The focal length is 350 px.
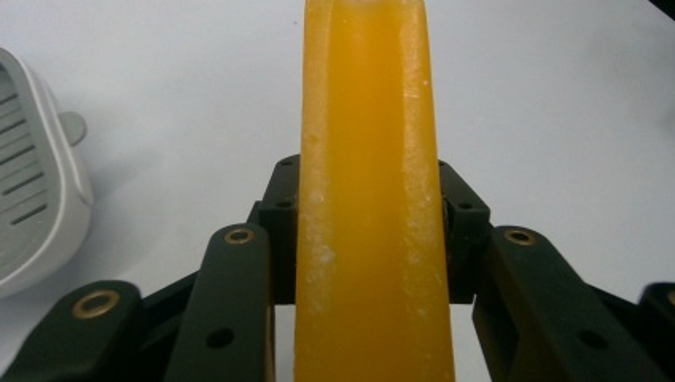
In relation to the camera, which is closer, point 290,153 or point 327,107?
point 327,107

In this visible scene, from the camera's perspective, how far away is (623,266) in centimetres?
24.5

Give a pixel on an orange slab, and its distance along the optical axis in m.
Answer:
(368, 199), 0.077 m

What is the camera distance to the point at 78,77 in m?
0.229

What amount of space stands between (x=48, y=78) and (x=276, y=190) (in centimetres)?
23.2

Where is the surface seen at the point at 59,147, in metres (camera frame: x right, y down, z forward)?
(-0.127, -0.020, 0.158)

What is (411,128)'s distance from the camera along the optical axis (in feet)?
0.266

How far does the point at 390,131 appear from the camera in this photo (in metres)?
0.081

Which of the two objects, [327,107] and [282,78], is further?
[282,78]

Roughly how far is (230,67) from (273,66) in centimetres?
3.1

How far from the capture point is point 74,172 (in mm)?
158

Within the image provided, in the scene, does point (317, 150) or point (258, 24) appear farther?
point (258, 24)

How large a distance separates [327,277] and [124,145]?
0.664 feet

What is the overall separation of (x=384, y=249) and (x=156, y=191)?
7.20 inches

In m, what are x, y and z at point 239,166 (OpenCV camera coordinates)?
(-0.063, -0.016, 0.225)

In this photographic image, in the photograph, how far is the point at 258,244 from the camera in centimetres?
7.4

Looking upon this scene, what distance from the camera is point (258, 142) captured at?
0.764ft

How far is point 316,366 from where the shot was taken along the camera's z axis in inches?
2.68
